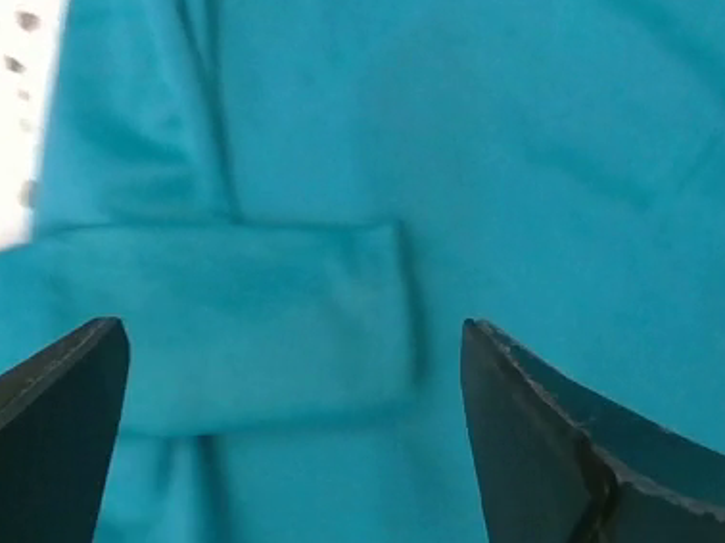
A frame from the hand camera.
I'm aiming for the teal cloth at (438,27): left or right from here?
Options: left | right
right
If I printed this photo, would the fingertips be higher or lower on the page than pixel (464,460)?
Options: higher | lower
higher
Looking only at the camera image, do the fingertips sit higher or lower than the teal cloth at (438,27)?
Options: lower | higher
lower
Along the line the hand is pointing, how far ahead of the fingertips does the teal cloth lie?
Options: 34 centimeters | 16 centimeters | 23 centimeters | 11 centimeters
16 centimeters
